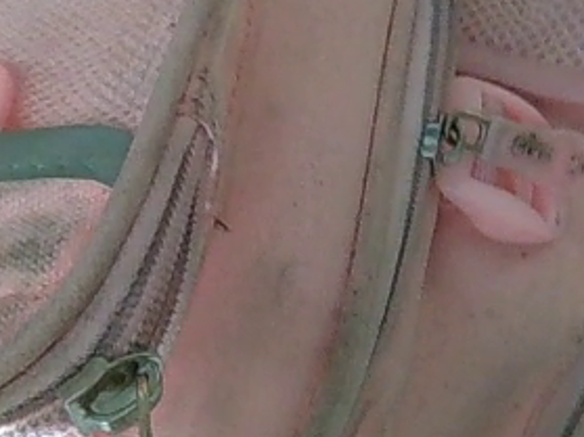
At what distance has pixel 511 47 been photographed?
0.698 feet

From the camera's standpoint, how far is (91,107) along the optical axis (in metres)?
0.12

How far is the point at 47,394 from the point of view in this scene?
0.320 ft

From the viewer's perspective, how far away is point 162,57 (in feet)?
0.40

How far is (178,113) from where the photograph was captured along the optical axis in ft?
0.38

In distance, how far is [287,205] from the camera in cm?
14.5

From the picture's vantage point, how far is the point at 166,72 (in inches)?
4.66

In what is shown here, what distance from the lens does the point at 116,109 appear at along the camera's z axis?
0.12 metres

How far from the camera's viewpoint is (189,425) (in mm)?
122
